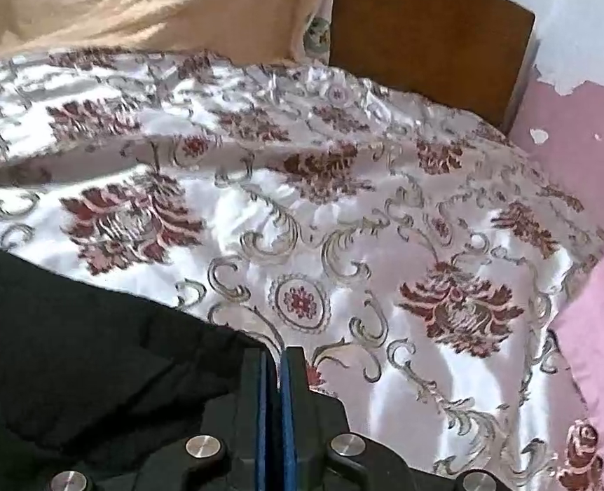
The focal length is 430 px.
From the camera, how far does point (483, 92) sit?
1.372 meters

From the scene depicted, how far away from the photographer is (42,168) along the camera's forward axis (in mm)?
425

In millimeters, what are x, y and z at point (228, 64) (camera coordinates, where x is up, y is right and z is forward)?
(473, -186, 1049)

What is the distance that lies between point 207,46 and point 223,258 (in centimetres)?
81.8

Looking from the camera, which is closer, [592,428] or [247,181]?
[592,428]

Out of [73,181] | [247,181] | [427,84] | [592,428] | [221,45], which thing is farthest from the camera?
[427,84]

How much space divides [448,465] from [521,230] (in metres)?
0.499

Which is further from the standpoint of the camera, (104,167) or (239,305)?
(104,167)

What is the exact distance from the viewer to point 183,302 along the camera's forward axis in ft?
1.205

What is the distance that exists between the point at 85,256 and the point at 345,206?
34.2 centimetres

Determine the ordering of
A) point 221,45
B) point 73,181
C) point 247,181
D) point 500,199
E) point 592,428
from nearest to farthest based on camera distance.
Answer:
1. point 592,428
2. point 73,181
3. point 247,181
4. point 500,199
5. point 221,45

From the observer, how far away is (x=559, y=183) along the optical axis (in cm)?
108.0

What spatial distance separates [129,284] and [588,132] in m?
1.195

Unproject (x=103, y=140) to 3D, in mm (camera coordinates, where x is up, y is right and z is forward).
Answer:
(131, -243, 483)

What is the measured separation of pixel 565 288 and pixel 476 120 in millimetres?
936

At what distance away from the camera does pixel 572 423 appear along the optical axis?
0.349 m

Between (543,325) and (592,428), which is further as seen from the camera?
(543,325)

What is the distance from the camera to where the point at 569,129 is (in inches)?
42.53

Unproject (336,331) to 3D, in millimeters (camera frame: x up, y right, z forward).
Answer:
(-81, 33, 404)

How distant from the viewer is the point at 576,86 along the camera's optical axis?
1.069 meters

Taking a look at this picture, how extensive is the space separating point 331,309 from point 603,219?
0.838 metres

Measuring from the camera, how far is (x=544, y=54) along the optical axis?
126.6 centimetres

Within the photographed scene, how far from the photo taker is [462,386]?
376 mm
